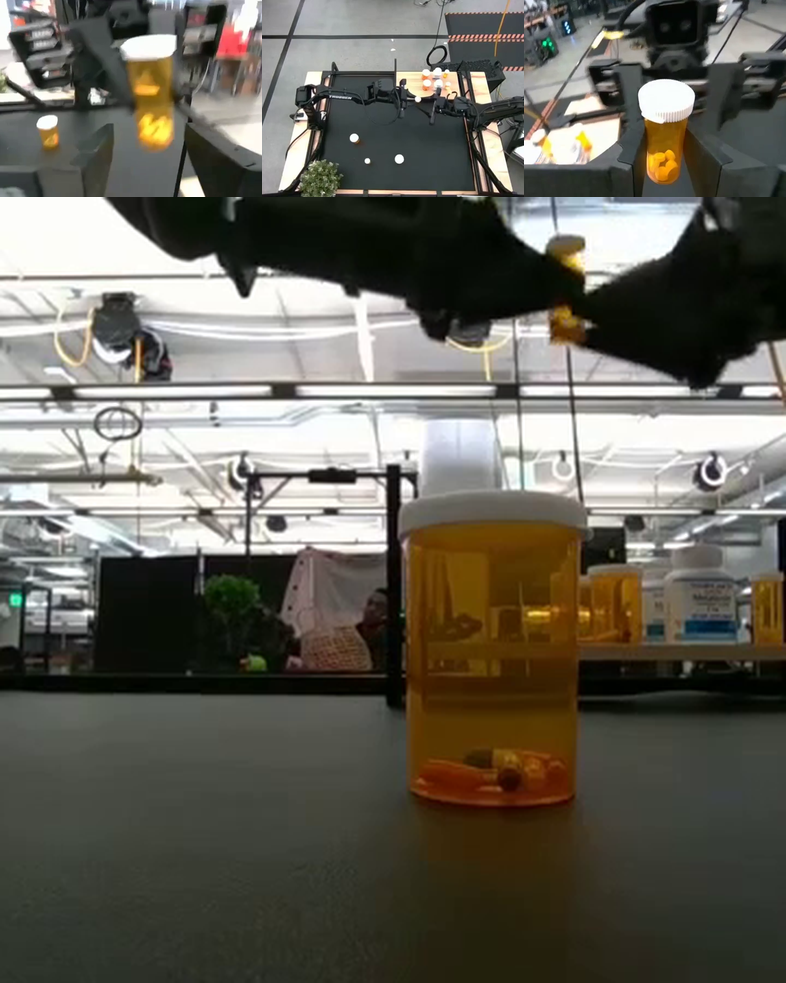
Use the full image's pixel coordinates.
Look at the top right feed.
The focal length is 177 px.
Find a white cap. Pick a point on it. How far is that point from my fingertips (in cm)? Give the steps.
Where the fingertips would meet: pixel (663, 131), depth: about 11.0 cm
White cap: pixel (666, 99), depth: about 7.8 cm
Ahead = object depth - fingertip depth = 7.8 - 11.0 = -3.2 cm
Right of the fingertips: about -0.2 cm
Down from the fingertips: about -1.9 cm
Total distance = sqrt(ahead^2 + right^2 + down^2) = sqrt((-3.2)^2 + (-0.2)^2 + (-1.9)^2) = 3.7 cm
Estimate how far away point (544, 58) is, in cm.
383.1
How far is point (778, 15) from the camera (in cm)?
350.1
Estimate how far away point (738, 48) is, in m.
2.71
